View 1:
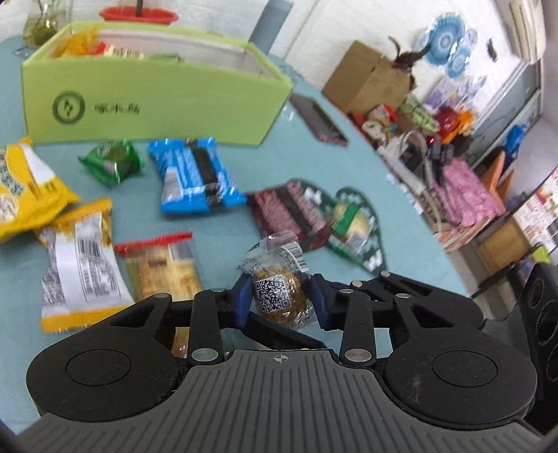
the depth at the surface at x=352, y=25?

27.0 inches

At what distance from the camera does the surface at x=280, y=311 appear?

5.1 inches

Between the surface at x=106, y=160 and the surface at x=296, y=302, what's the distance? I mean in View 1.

6.9 inches

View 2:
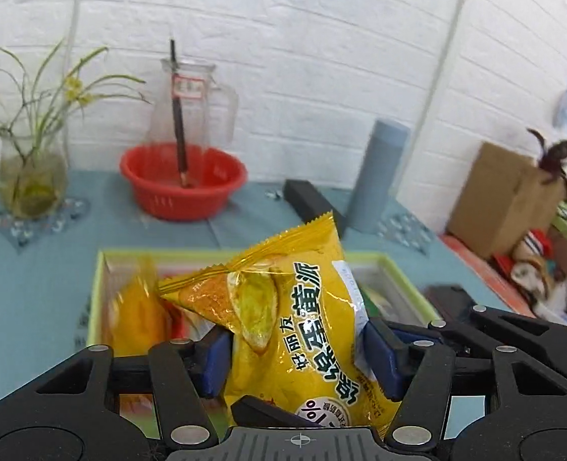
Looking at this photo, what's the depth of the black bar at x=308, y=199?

24.3 inches

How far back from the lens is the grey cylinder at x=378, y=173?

22.7 inches

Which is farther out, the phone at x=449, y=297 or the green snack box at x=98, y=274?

the phone

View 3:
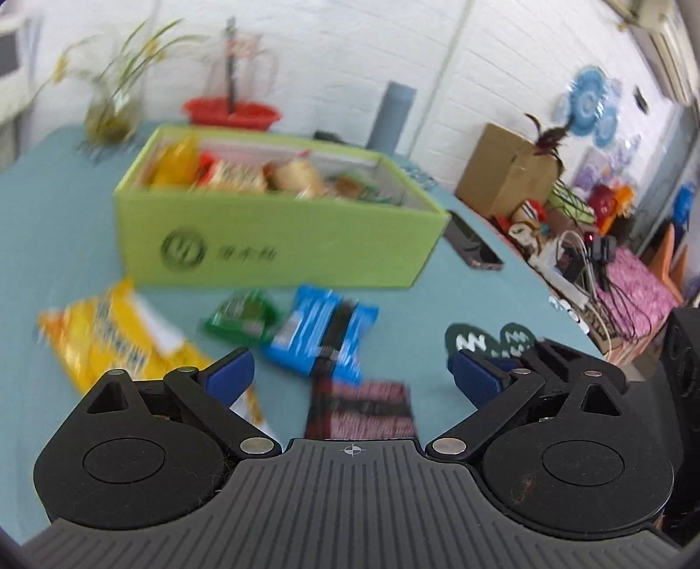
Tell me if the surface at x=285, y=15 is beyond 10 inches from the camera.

yes

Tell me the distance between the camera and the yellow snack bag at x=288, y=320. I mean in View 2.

5.0 inches

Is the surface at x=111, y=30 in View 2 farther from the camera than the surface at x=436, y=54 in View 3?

no

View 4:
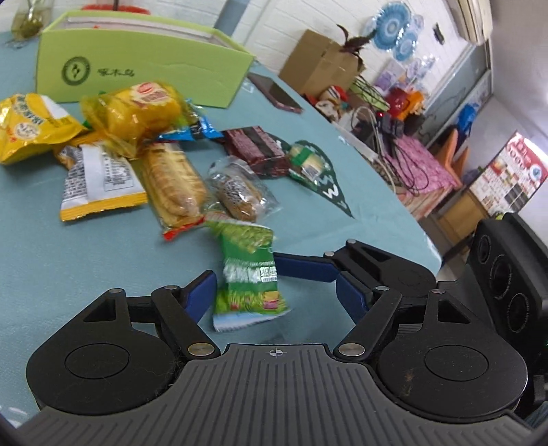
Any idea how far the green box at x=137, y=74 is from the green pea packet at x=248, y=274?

10.3 inches

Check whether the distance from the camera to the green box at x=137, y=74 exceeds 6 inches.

yes

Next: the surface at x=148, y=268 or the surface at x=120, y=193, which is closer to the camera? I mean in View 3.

the surface at x=120, y=193

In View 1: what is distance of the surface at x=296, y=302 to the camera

5.1 inches

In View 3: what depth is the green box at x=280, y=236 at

9.7 inches

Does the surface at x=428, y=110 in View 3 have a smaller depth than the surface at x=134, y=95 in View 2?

no

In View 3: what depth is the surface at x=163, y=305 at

9.0 inches

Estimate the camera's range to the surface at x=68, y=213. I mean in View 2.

18.4 inches

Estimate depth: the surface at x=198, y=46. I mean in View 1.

11.8 inches

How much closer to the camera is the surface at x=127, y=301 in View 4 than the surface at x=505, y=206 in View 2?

26.8 inches

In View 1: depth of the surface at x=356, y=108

32.7 inches

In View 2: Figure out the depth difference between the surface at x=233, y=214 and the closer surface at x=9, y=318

10.8 inches

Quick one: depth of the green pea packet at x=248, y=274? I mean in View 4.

6.3 inches

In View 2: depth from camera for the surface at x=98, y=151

22.3 inches

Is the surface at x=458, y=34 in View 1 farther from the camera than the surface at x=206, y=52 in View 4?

yes

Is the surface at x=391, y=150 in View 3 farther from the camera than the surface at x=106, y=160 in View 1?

yes

